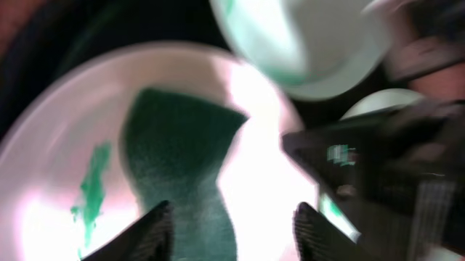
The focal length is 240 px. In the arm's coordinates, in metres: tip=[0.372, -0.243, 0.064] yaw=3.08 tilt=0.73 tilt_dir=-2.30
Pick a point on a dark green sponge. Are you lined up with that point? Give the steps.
Dark green sponge: pixel (179, 130)
Going straight down, the gripper lands at: (183, 191)
Gap right in the image ≈ -0.004 m
Gap up in the image ≈ 0.039 m
Image right, in the arm's axes = (cos(yaw), sin(yaw)) = (cos(3.08), sin(3.08)) = (-0.998, 0.062)
Image up, in the arm's axes = (-sin(yaw), cos(yaw)) = (-0.062, -0.998)
Move = gap right × image right + gap up × image up = -0.004 × (-0.998, 0.062) + 0.039 × (-0.062, -0.998) = (0.002, -0.039) m
Goal = tip + move = (0.372, -0.243) + (0.002, -0.039) = (0.374, -0.282) m
Distance to move = √(0.002² + (-0.039)²) = 0.039 m
Lined up (within 0.02 m)? 0.039 ≥ 0.02, so no
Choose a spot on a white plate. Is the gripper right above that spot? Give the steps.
White plate: pixel (71, 119)
Going straight down, the gripper lands at: (183, 191)
Gap right in the image ≈ -0.063 m
Gap up in the image ≈ 0.041 m
Image right, in the arm's axes = (cos(yaw), sin(yaw)) = (cos(3.08), sin(3.08)) = (-0.998, 0.062)
Image up, in the arm's axes = (-sin(yaw), cos(yaw)) = (-0.062, -0.998)
Move = gap right × image right + gap up × image up = -0.063 × (-0.998, 0.062) + 0.041 × (-0.062, -0.998) = (0.060, -0.045) m
Goal = tip + move = (0.372, -0.243) + (0.060, -0.045) = (0.432, -0.288) m
Distance to move = √(0.060² + (-0.045)²) = 0.075 m
Lined up (within 0.02 m)? 0.075 ≥ 0.02, so no
